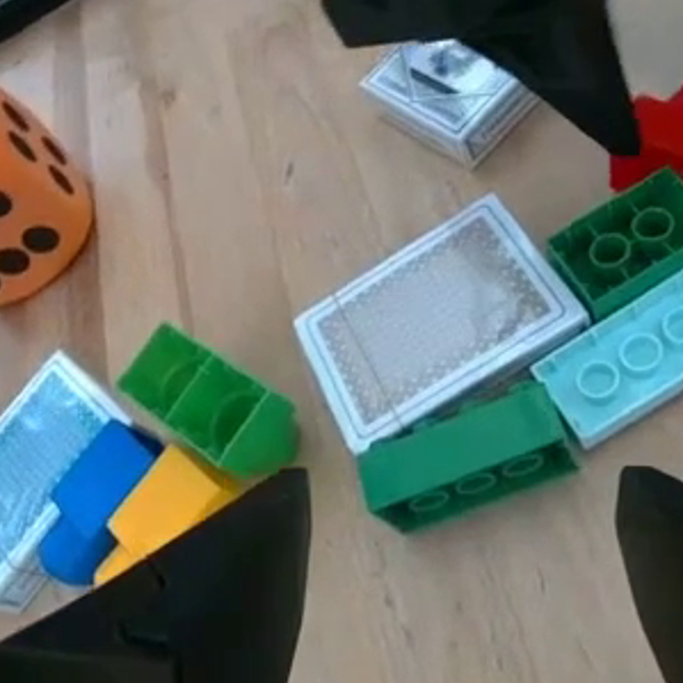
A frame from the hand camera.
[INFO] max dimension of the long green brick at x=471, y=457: 2.5 inches
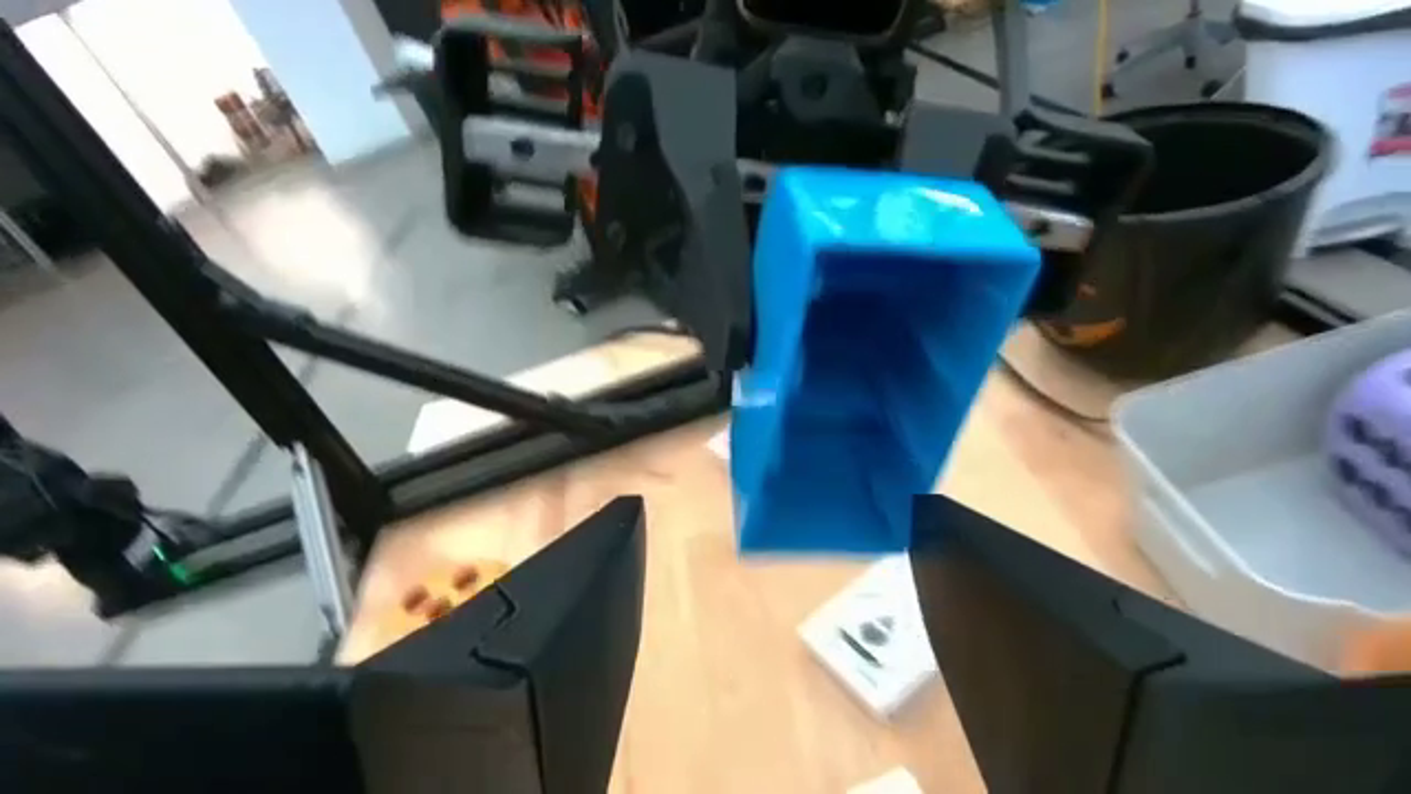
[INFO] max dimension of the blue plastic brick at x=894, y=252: 2.5 inches
